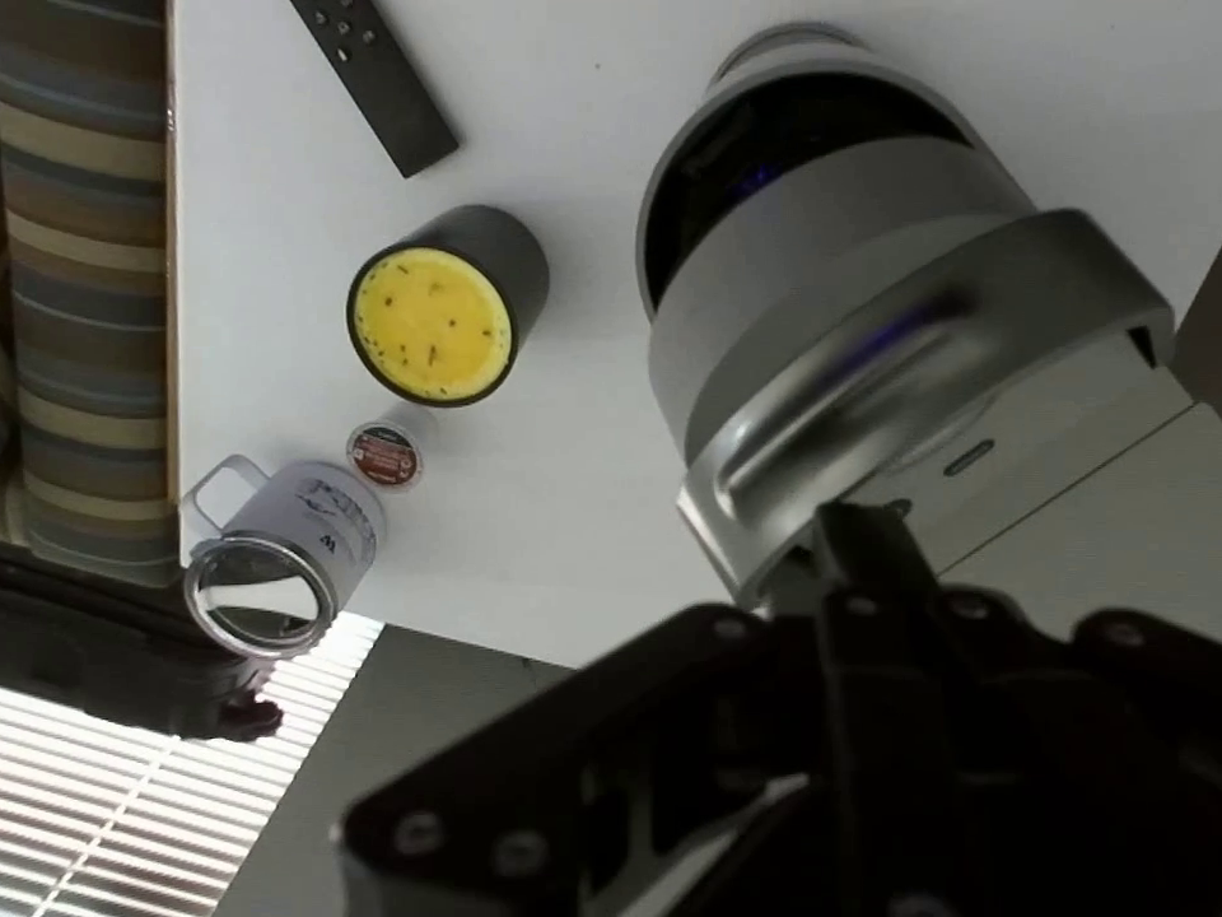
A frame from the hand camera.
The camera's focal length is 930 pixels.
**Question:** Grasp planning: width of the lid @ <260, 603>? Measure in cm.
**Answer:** around 8.8 centimetres

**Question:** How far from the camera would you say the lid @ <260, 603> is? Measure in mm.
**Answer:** around 564 millimetres

